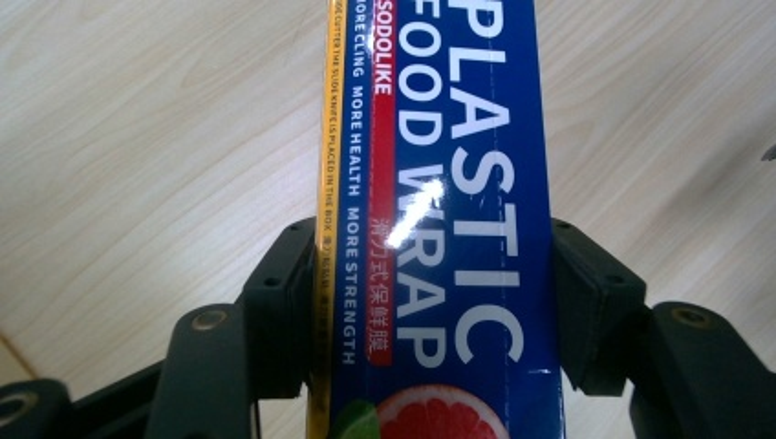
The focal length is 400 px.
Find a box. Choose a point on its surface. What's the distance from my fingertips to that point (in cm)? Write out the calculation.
Where the fingertips would meet: at (424, 242), depth ≈ 11.2 cm
Box: at (438, 368), depth ≈ 8.0 cm
Forward = object depth - fingertip depth = 8.0 - 11.2 = -3.2 cm
Right of the fingertips ≈ 0.0 cm
Down from the fingertips ≈ 2.4 cm
Total distance = sqrt(forward^2 + right^2 + down^2) = sqrt((-3.2)^2 + 0.0^2 + 2.4^2) = 4.0 cm
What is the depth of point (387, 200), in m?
0.090
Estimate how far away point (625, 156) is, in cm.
26.9
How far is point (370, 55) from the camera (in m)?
0.097
